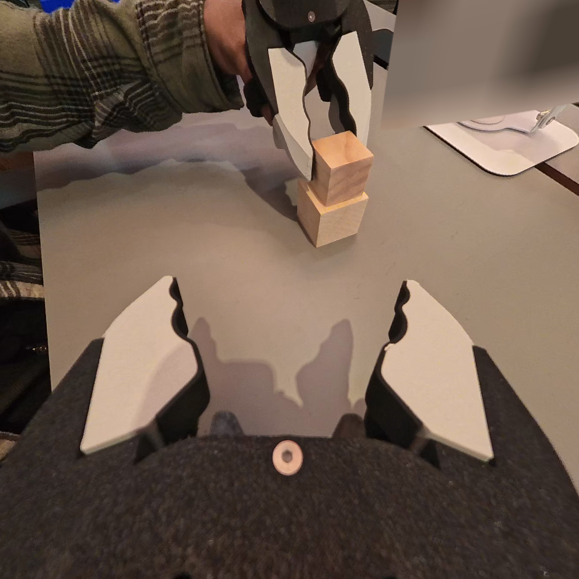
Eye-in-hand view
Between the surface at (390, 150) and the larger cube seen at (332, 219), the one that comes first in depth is the larger cube seen at (332, 219).
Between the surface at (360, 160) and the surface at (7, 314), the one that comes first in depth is the surface at (360, 160).
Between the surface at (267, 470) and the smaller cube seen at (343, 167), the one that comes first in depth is the surface at (267, 470).
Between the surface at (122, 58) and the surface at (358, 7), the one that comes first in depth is the surface at (358, 7).
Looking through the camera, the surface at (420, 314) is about 9.5 cm away.
